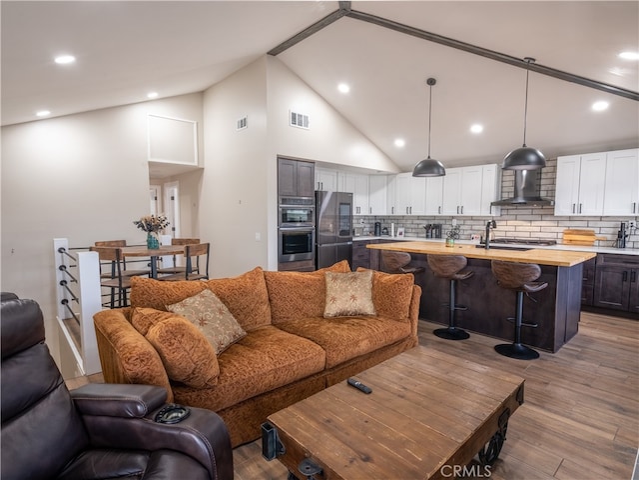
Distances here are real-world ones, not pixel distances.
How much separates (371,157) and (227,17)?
13.4ft

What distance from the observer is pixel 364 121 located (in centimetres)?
639

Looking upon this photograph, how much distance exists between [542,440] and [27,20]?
4.43 m

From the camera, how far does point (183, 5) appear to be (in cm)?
296

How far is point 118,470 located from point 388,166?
693cm

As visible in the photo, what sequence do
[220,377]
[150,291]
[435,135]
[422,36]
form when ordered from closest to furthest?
[220,377], [150,291], [422,36], [435,135]

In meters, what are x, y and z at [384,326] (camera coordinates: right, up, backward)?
(0.55, -0.72, -2.90)

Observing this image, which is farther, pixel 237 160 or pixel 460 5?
pixel 237 160

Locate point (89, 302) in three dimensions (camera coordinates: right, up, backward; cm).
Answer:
(-204, -55, -309)

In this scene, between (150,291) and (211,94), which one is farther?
(211,94)

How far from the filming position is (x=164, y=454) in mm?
1311

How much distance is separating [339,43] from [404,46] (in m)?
0.88

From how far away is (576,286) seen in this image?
3.92 m

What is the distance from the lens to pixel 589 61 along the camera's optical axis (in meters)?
3.65

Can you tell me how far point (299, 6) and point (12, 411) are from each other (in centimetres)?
417

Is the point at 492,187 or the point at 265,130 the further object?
the point at 492,187

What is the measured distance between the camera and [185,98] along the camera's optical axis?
657cm

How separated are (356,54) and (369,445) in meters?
4.87

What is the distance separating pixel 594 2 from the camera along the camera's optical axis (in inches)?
107

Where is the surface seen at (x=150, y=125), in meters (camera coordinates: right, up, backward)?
(-2.99, 2.02, -6.15)

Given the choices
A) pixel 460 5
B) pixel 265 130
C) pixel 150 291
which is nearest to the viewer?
pixel 150 291

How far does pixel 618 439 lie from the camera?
7.09 feet

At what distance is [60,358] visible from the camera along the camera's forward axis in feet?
12.7
